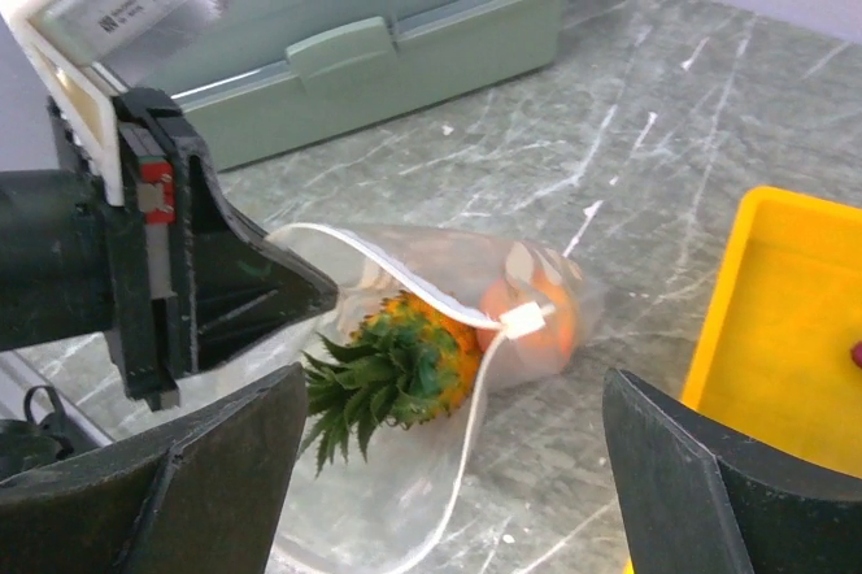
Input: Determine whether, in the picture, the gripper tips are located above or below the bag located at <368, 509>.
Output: above
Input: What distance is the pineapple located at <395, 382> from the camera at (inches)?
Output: 14.4
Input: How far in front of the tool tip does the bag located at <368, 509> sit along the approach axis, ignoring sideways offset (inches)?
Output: 3.5
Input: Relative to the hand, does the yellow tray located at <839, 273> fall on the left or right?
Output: right
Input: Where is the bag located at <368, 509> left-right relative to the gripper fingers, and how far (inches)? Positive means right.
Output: -3.3
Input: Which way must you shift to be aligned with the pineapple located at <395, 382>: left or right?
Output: left
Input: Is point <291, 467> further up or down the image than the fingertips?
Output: down
